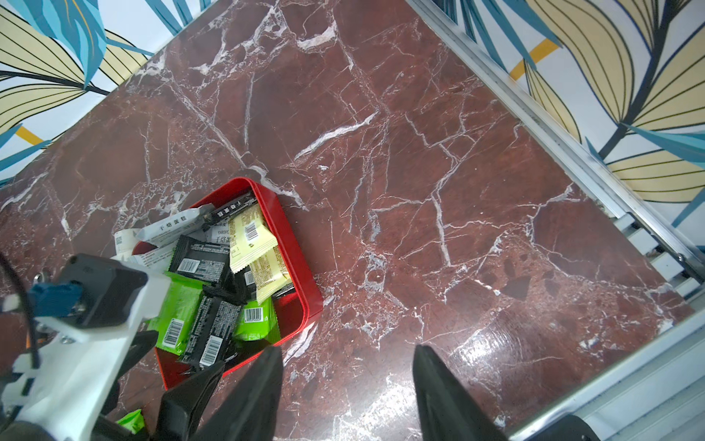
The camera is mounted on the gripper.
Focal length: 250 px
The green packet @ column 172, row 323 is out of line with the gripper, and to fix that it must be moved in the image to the right.
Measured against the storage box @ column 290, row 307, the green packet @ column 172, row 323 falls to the left in the image.
